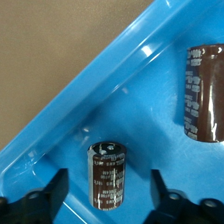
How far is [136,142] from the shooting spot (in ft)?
0.495

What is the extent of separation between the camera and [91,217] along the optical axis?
17.7 cm

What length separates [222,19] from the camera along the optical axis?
0.392 feet

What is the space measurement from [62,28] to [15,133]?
0.328ft

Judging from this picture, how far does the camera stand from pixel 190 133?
12.1cm

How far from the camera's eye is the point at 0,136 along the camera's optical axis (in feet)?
0.552

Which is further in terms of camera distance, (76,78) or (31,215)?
(76,78)

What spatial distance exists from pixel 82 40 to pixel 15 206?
12.0 cm

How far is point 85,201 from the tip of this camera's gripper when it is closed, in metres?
0.033

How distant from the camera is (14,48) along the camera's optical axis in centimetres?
14.6

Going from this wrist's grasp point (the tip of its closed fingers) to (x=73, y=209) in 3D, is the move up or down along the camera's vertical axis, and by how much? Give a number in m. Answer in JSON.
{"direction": "down", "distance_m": 0.030}

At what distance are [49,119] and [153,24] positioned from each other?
0.287ft

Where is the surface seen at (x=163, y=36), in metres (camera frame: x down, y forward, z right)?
(-0.048, 0.113, 0.033)

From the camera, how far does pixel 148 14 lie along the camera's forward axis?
9.8 cm

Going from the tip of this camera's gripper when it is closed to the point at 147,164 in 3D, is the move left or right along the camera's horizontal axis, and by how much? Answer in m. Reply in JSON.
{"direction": "right", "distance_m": 0.033}

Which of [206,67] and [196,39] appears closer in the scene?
[206,67]

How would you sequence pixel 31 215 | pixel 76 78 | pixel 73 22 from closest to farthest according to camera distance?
pixel 31 215, pixel 76 78, pixel 73 22

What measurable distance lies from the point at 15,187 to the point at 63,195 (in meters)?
0.043

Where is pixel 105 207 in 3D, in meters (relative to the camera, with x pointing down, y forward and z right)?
(0.072, 0.135, -0.005)

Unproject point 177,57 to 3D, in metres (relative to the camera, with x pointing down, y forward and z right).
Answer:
(-0.040, 0.129, 0.048)

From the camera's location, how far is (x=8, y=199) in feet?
0.488

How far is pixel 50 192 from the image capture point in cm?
12.1

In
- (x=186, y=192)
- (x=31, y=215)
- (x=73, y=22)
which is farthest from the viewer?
(x=186, y=192)

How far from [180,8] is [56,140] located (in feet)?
0.435

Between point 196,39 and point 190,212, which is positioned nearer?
point 190,212

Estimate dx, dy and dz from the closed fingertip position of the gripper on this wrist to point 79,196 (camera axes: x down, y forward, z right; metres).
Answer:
(0.016, 0.009, -0.028)

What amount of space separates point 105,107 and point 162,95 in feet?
0.151
